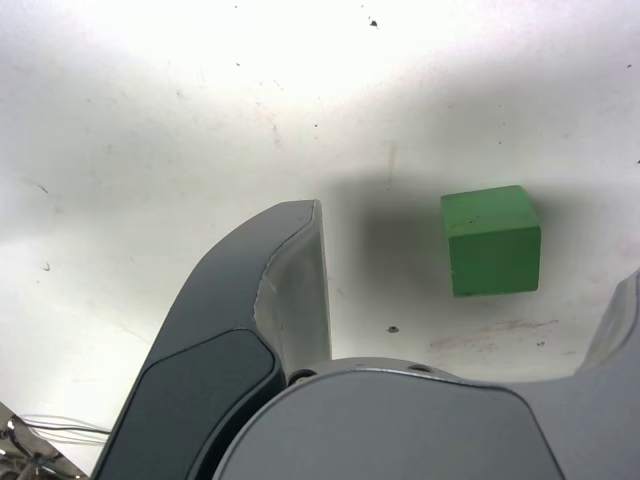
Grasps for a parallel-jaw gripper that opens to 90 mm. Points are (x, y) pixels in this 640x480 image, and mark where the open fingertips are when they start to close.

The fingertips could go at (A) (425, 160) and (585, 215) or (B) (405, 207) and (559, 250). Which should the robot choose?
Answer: B

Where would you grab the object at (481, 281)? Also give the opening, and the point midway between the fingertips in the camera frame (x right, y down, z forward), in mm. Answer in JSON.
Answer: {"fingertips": [[422, 237], [546, 223]], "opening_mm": 63, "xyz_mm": [90, -5, 211]}

